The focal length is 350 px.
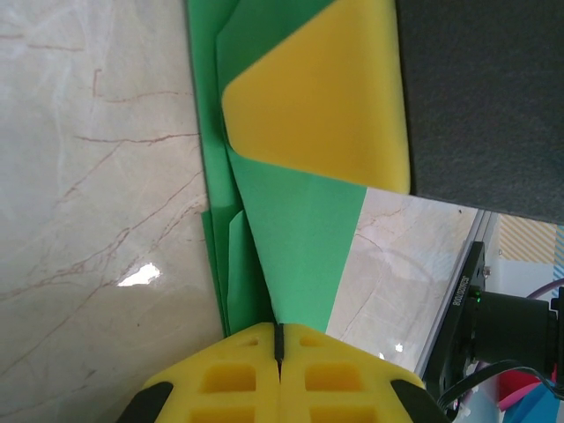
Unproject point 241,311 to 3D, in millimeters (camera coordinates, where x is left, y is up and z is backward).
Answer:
(9, -25, -89)

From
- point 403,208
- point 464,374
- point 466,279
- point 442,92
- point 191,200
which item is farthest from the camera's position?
point 466,279

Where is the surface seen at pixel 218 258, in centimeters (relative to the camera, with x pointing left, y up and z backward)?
(1.4, -1.1, -8.3)

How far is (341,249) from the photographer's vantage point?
0.12 metres

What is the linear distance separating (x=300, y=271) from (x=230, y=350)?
0.119 feet

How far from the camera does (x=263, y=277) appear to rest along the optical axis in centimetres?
9.4

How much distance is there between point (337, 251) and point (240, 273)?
4.3 cm

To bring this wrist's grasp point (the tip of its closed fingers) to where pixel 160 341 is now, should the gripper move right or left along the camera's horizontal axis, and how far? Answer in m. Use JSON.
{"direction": "left", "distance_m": 0.025}

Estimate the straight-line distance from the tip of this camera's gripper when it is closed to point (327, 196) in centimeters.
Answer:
4.7

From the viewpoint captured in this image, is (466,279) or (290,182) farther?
(466,279)

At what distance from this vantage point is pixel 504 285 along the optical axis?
0.59 m

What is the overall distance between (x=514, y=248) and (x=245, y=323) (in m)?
0.63

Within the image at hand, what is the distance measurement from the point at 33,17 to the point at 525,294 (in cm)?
71.9

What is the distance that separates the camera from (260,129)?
0.07 metres

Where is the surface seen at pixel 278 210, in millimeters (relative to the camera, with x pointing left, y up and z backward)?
(0, 1, -95)

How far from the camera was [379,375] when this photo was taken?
0.209 ft

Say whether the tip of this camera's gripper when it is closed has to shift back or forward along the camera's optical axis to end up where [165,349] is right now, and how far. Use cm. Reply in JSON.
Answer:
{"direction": "back", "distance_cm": 1.9}

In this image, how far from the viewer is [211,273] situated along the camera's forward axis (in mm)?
83

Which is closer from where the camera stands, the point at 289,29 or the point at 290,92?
the point at 290,92

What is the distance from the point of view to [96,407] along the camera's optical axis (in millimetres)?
63

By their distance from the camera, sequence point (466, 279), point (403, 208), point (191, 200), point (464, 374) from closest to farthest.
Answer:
1. point (191, 200)
2. point (403, 208)
3. point (464, 374)
4. point (466, 279)

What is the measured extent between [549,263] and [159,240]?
666mm

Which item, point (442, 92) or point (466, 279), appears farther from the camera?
point (466, 279)

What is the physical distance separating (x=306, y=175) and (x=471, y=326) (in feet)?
0.88

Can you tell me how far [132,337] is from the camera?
0.223ft

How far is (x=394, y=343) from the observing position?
0.629 ft

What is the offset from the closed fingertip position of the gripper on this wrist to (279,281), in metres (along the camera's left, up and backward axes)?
(0.000, 0.016, -0.004)
